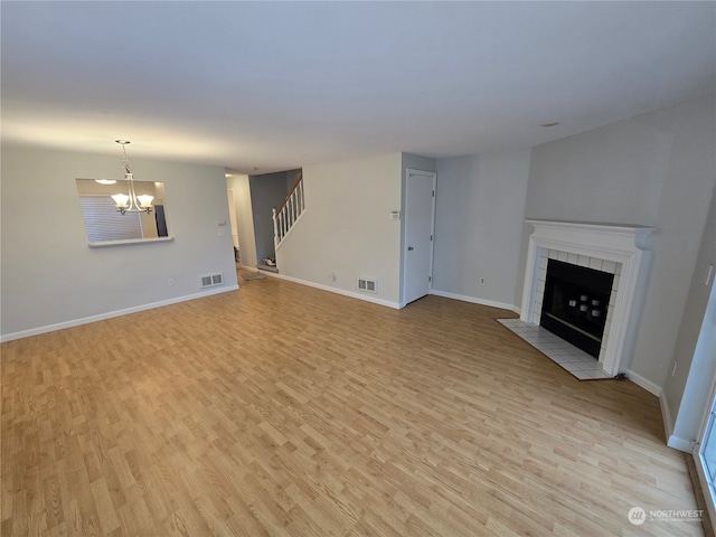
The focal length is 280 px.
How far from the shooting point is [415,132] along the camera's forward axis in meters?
3.01

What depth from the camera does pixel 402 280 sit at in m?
4.62

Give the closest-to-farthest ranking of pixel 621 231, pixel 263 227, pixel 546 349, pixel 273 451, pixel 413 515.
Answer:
1. pixel 413 515
2. pixel 273 451
3. pixel 621 231
4. pixel 546 349
5. pixel 263 227

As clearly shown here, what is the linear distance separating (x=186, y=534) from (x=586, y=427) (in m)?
2.72

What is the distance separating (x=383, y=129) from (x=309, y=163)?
2.68m

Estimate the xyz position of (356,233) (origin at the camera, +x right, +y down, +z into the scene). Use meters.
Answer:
(-0.03, -0.62, 4.99)

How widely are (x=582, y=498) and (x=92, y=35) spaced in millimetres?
3428

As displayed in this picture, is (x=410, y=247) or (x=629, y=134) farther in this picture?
(x=410, y=247)

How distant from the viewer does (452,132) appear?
119 inches

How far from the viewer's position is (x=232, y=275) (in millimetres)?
5809

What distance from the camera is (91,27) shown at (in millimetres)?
1192

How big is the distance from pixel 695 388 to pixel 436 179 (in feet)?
13.1

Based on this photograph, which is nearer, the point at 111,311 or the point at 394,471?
the point at 394,471

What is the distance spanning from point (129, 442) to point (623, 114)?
16.0 feet

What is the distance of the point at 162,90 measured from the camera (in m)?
1.85

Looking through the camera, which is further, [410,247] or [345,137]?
[410,247]

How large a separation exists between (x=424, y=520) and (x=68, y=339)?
470 centimetres

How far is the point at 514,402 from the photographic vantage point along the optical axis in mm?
2430

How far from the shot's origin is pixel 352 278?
5234 mm

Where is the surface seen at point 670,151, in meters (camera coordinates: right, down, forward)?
(2.61, -0.97, 2.36)

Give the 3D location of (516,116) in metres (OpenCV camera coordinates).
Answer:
(1.41, -1.35, 2.52)

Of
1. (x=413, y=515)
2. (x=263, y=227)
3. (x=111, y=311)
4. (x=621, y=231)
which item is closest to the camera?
(x=413, y=515)

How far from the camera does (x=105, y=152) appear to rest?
13.0 feet
